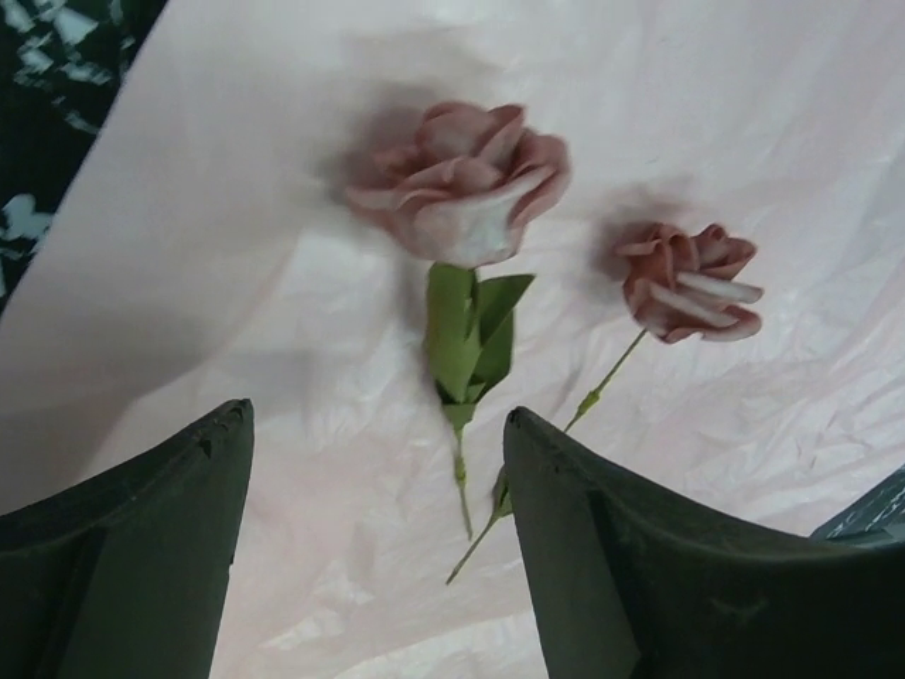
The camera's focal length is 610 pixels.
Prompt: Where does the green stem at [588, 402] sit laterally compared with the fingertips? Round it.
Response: 9 cm right

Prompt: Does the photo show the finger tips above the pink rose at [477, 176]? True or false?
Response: False

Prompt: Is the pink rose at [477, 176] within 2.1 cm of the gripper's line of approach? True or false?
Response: False

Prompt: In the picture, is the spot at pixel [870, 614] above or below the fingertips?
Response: Below

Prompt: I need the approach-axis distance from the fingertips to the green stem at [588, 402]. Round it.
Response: About 6 cm

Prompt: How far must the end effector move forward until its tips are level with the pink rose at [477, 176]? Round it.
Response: About 3 cm

